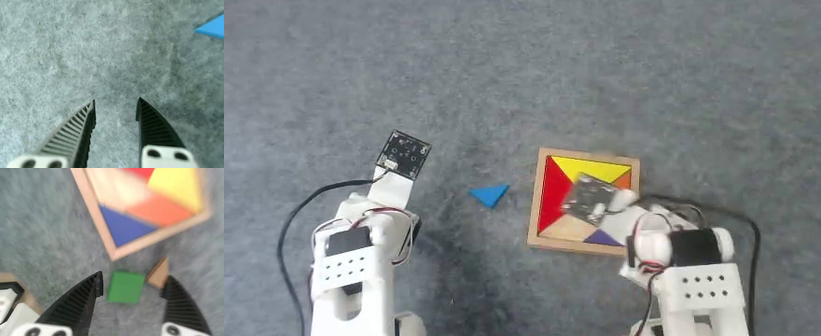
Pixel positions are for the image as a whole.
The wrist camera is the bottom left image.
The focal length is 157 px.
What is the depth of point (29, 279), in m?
0.162
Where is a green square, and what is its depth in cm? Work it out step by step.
Pixel: (125, 287)
Opposite edges: (109, 285), (142, 289)
Size in pixels = √((142 - 109)² + (289 - 285)²) = 33 px
Actual size ≈ 3.9 cm
Distance = focal length × actual size / size in pixels = 157 × 3.9 / 33 = 18.6 cm
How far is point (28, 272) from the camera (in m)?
0.160
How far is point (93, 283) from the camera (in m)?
0.114
